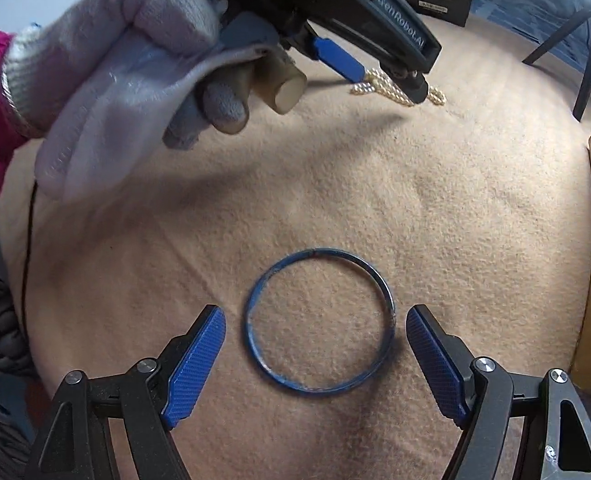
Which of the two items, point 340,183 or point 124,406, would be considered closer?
point 124,406

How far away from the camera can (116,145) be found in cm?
9.7

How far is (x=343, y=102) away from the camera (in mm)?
196

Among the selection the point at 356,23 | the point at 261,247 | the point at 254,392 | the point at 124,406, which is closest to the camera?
the point at 124,406

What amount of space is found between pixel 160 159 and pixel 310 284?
0.151 metres

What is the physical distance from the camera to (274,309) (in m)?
0.133

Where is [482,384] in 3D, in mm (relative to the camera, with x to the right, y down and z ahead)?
(54, 44, 61)

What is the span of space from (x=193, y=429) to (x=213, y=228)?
0.363 ft

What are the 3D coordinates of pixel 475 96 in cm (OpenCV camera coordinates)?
(16.1, -13.0, 19.1)

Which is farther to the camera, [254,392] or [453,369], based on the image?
[254,392]

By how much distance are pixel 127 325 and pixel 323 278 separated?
0.116 meters

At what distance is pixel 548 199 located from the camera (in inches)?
5.38

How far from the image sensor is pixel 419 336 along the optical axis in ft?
0.326

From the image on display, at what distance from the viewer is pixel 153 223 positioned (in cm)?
16.5

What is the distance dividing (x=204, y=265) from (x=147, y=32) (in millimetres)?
119

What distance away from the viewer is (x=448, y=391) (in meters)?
0.069

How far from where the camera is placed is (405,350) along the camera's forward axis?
0.116m

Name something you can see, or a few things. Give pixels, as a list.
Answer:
- blue bangle (319, 322)
